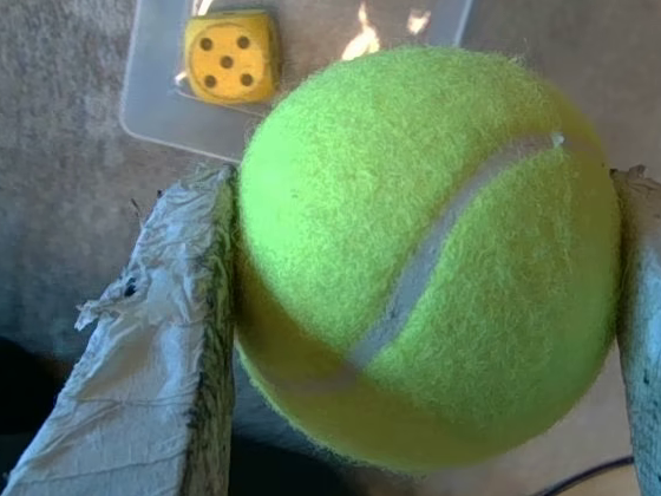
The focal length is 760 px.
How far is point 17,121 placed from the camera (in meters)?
0.521

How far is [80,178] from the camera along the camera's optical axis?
534 millimetres

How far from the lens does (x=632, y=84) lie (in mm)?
491

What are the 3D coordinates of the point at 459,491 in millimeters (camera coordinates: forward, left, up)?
(631, -108, -206)

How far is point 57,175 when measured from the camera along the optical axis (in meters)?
0.534

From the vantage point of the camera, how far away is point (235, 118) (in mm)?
512

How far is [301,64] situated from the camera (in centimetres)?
49.5

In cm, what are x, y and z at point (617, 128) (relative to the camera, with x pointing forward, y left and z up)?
(50.3, -19.4, 8.1)

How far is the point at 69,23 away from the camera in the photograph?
495 millimetres

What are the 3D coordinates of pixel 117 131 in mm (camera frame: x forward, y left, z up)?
(520, 146, 79)

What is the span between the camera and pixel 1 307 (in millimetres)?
577

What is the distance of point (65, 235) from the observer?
55.1 cm

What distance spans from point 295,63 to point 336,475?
325mm
